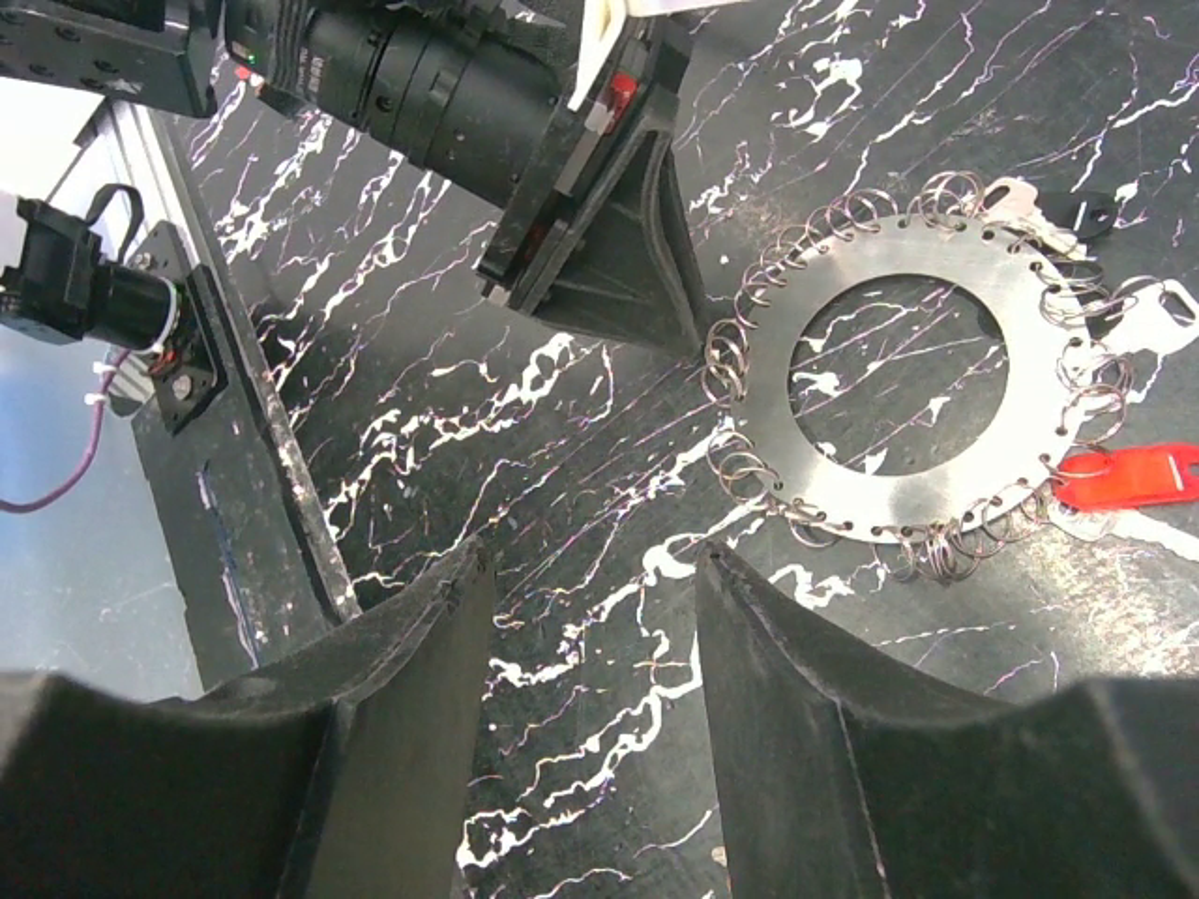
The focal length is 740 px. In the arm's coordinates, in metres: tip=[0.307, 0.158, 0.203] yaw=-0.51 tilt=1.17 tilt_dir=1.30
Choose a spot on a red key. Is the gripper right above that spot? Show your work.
Red key: pixel (1138, 476)
Going straight down, the gripper lands at: (814, 598)
Error right in the picture ≈ 0.118 m
Error up in the picture ≈ 0.039 m
Picture right, in the arm's axes = (cos(yaw), sin(yaw)) = (cos(-0.51), sin(-0.51)) = (0.873, -0.488)
Picture up, in the arm's axes = (-sin(yaw), cos(yaw)) = (0.488, 0.873)
Move = error right · picture right + error up · picture up = 0.118 · (0.873, -0.488) + 0.039 · (0.488, 0.873) = (0.122, -0.024) m
Goal = tip + move = (0.307, 0.158) + (0.122, -0.024) = (0.429, 0.134) m
Distance to move = √(0.122² + (-0.024)²) = 0.124 m
Lined up (within 0.02 m)? 0.124 ≥ 0.02, so no
